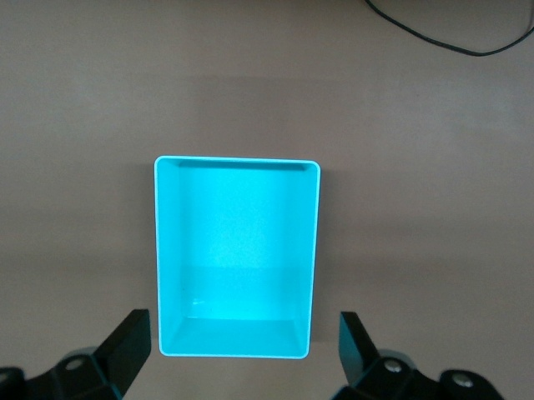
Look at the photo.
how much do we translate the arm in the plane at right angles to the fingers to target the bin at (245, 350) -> Left: 23 millimetres, down: 217 millimetres
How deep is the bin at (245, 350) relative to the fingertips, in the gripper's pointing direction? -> 325 millimetres
